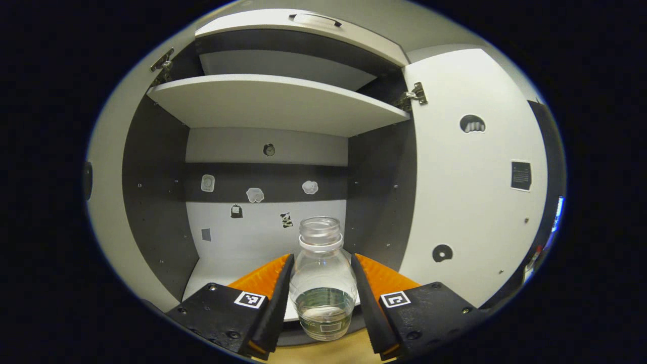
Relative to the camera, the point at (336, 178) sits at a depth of 48.9 centimeters.
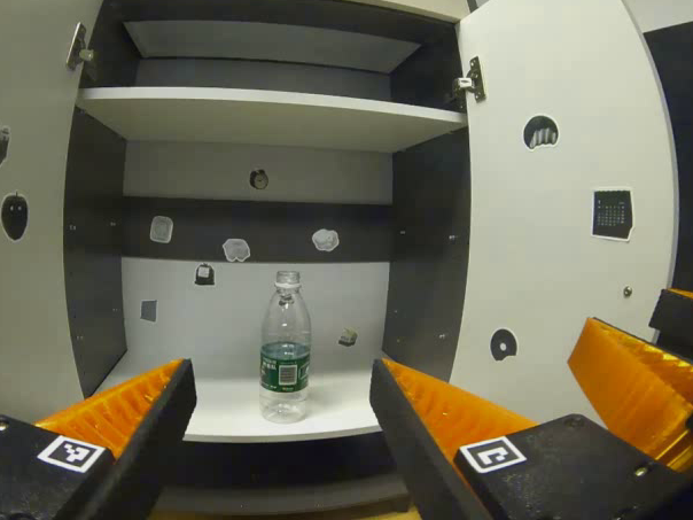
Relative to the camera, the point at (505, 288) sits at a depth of 36.9 centimeters.
